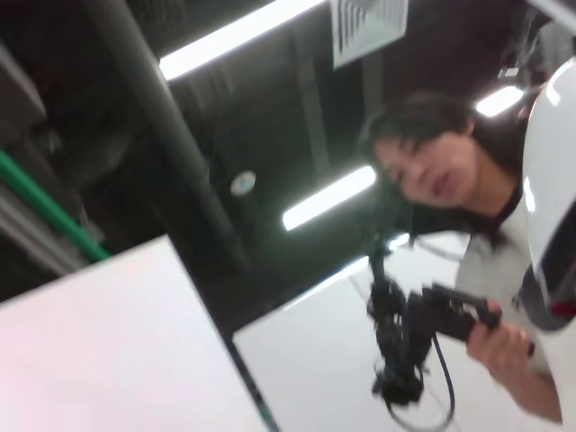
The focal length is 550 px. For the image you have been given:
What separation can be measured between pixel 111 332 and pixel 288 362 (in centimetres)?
65.6

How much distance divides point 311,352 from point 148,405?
0.688m

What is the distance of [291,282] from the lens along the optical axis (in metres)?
5.178

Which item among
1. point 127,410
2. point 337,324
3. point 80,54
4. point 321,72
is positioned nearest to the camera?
point 127,410

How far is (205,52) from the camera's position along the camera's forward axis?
2742mm

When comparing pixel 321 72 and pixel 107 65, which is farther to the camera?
pixel 321 72

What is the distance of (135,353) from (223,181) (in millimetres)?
3710

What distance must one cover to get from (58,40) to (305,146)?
2.361m

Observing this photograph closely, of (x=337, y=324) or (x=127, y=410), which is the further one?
(x=337, y=324)

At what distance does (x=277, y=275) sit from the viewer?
5219mm

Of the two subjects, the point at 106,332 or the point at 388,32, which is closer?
the point at 106,332

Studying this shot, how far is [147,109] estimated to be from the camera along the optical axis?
294.0cm

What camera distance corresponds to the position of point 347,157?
523.8 centimetres

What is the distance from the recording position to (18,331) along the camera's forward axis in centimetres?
98.3

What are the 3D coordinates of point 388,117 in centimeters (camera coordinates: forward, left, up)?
(89.4, -17.3, 16.5)

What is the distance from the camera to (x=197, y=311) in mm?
996

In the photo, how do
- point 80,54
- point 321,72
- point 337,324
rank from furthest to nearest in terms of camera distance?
point 321,72, point 80,54, point 337,324

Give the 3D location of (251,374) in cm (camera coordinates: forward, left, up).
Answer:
(154.4, 8.5, -43.9)

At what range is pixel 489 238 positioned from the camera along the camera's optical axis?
3.057ft

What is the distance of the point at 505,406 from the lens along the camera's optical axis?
1.328 m

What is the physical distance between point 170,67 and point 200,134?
1237 mm

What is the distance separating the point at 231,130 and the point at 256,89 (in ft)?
1.338

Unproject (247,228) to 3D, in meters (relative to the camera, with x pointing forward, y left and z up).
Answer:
(5.374, 0.343, -0.094)
